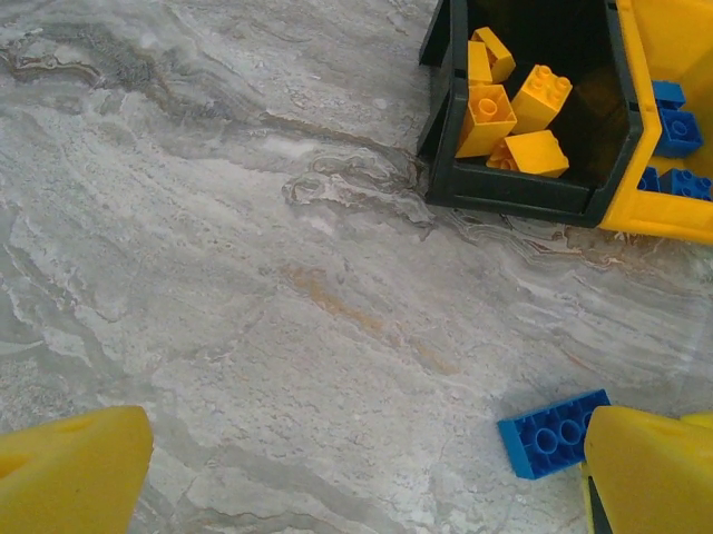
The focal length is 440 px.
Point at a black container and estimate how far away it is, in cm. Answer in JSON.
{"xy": [573, 36], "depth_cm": 33.1}
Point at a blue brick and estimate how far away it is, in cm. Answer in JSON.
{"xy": [670, 95], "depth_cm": 34.2}
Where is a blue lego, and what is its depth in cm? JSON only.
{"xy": [543, 439], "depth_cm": 24.3}
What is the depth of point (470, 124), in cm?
28.8
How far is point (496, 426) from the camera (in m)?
0.260
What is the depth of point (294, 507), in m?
0.227
